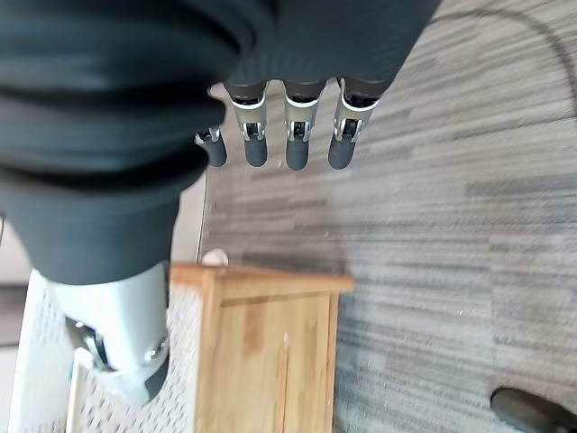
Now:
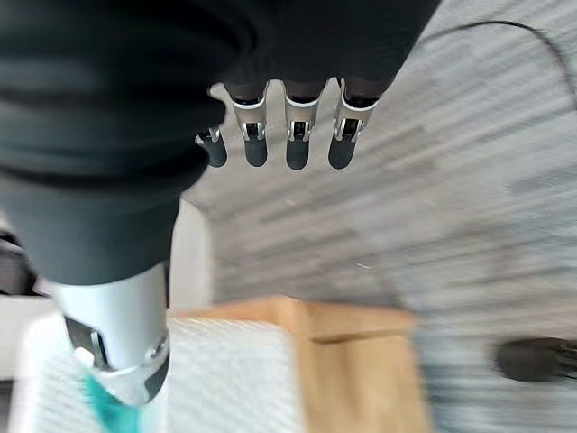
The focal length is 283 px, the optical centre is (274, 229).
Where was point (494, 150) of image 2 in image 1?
[464, 148]
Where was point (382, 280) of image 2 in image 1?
[339, 249]
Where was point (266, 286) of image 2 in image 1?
[248, 235]
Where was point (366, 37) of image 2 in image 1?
on the gripper
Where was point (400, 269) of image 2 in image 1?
[356, 242]
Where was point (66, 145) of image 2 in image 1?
on the gripper
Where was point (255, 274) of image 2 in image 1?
[241, 223]
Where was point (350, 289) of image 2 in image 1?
[313, 251]
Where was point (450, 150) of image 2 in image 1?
[426, 140]
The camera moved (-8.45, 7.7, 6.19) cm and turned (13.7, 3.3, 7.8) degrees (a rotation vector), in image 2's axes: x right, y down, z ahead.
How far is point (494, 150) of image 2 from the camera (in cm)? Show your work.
Match in image 1: (464, 148)
Lens distortion: small
Corrected for the turn = (464, 148) rotated by (-13.7, -3.3, -7.8) degrees = (426, 197)
Shift in x = 426 - 494 = -68 px
Pixels from centre = 426 - 274 = 152 px
Depth = (focal length * move right - pixels from centre * move ahead) / shift = (283 * (-8.45) - 152 * 6.19) / (-68) = (-2391.35 - 940.88) / (-68) = -3332.23 / (-68) = 49.0 cm
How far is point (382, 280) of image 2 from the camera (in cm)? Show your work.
Match in image 1: (339, 249)
Lens distortion: small
Corrected for the turn = (339, 249) rotated by (-13.7, -3.3, -7.8) degrees = (331, 310)
Shift in x = 331 - 382 = -51 px
Pixels from centre = 331 - 274 = 57 px
Depth = (focal length * move right - pixels from centre * move ahead) / shift = (283 * (-8.45) - 57 * 6.19) / (-51) = (-2391.35 - 352.83) / (-51) = -2744.18 / (-51) = 53.8 cm
